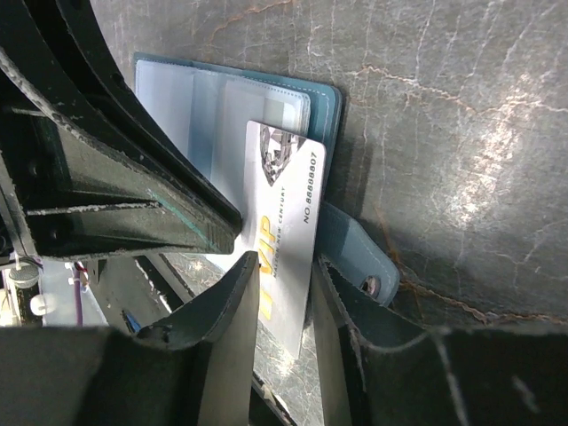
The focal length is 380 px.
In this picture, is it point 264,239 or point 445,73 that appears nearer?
point 445,73

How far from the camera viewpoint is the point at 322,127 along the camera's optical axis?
0.443ft

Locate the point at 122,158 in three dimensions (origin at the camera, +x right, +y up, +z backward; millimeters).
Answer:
(-59, 20, -140)

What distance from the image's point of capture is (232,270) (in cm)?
11.9

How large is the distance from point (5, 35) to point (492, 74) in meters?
0.138

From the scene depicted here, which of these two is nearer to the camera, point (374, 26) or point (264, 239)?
point (374, 26)

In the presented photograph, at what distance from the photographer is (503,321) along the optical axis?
10.2cm

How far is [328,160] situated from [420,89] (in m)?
0.039

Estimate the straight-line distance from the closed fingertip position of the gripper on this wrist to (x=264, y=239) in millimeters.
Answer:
17

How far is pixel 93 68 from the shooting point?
5.78 inches

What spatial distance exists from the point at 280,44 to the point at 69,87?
3.13 inches

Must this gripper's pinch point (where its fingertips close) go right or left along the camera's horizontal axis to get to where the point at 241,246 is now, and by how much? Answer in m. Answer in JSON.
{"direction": "left", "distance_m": 0.020}

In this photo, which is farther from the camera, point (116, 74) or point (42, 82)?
point (116, 74)

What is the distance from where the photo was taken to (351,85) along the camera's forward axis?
130 mm

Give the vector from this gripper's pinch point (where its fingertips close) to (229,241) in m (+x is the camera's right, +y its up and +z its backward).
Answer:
(-0.024, 0.005, -0.014)

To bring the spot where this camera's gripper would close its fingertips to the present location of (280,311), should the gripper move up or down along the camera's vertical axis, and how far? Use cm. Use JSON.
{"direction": "down", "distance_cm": 2.5}

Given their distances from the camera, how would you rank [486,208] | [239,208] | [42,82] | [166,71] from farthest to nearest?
[166,71] → [239,208] → [42,82] → [486,208]

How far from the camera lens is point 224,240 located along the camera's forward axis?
0.531ft

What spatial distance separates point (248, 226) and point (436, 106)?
0.308 feet

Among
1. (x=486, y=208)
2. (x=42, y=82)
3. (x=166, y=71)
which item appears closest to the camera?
(x=486, y=208)

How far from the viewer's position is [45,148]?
5.74 inches

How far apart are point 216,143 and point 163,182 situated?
0.047 metres

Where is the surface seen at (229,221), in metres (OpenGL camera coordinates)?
(-0.023, -0.004, -0.166)

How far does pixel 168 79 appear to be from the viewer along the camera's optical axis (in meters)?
0.209

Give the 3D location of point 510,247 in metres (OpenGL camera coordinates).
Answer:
(0.059, -0.009, -0.098)

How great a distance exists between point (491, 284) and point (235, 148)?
0.379 ft

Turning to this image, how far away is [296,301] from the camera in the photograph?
0.154 m
